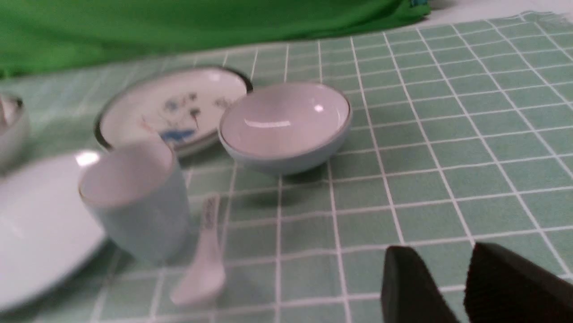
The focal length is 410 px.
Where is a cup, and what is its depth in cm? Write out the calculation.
Pixel: (132, 184)
Edge pixels: (109, 152), (181, 246)
Apparent size = √((181 − 109)² + (246 − 152)²) = 118 px
Real size ≈ 9.6 cm
Distance from the camera = focal length × real size ÷ apparent size = 410 × 9.6 ÷ 118 = 33.4 cm
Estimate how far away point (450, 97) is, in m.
0.45
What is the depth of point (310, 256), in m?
0.32
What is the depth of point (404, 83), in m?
0.49
